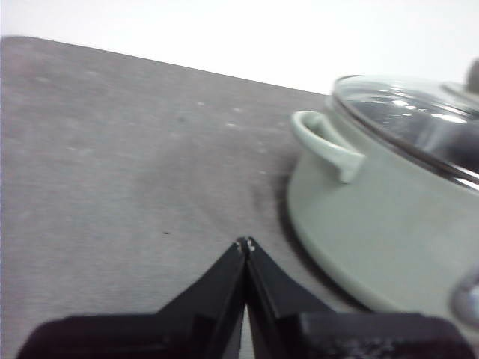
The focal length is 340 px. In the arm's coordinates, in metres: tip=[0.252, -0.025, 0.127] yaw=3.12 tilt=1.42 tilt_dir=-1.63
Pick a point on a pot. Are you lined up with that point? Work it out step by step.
Pot: pixel (382, 225)
Spot straight below the gripper: below the picture
Gap right in the picture ≈ 0.103 m
Gap up in the picture ≈ 0.086 m
Picture right, in the arm's axes = (cos(yaw), sin(yaw)) = (cos(3.12), sin(3.12)) = (-1.000, 0.022)
Picture up, in the arm's axes = (-sin(yaw), cos(yaw)) = (-0.022, -1.000)
Move = gap right × picture right + gap up × picture up = 0.103 × (-1.000, 0.022) + 0.086 × (-0.022, -1.000) = (-0.105, -0.084) m
Goal = tip + move = (0.252, -0.025) + (-0.105, -0.084) = (0.147, -0.109) m
Length of the move = √((-0.105)² + (-0.084)²) = 0.134 m
Lined up (within 0.02 m)? 0.134 ≥ 0.02, so no
